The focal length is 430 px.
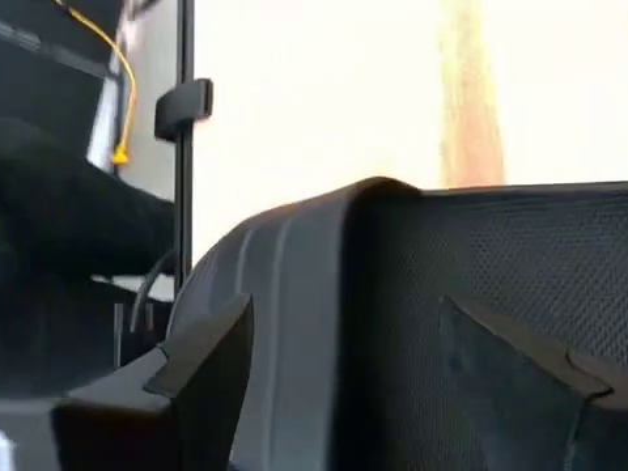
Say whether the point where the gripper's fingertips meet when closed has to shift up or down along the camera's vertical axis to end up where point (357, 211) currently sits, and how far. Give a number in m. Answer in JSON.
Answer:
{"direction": "up", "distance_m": 0.027}

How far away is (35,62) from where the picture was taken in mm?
1898

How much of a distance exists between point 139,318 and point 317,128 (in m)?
0.154

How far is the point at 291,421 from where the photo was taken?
0.453 ft

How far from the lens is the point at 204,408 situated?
0.224 ft

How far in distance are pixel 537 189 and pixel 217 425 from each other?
0.361 ft

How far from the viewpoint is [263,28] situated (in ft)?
0.815

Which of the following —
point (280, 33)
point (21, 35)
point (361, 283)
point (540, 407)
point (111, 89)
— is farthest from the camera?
point (111, 89)

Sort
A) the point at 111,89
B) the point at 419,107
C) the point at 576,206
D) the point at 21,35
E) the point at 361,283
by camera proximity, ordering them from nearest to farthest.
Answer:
the point at 576,206, the point at 361,283, the point at 419,107, the point at 21,35, the point at 111,89

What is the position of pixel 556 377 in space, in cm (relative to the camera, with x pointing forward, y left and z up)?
(6.4, -3.6, -2.1)

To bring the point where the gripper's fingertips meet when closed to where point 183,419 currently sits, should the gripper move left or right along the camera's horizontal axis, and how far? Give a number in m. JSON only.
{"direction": "left", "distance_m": 0.026}

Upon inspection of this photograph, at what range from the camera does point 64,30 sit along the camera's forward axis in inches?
77.61

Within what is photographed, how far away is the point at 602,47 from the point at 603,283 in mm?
81

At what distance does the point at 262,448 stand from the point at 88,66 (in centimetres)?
241.7

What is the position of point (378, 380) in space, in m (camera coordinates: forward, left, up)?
(0.143, -0.022, -0.049)

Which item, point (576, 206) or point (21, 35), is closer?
point (576, 206)

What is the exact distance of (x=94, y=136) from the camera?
2.147 m

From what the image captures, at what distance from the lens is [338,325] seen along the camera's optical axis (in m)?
0.132

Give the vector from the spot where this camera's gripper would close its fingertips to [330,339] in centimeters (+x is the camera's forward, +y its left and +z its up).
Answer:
(2.3, 0.3, -1.3)

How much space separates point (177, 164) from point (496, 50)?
0.206 m

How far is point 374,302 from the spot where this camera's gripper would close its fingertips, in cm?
4.0

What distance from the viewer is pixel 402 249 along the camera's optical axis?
14.6 cm

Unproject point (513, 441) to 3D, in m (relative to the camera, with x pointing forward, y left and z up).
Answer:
(0.074, -0.035, -0.036)

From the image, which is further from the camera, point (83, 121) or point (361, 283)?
point (83, 121)

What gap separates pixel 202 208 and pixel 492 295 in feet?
0.622

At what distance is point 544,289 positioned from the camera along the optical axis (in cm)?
12.1
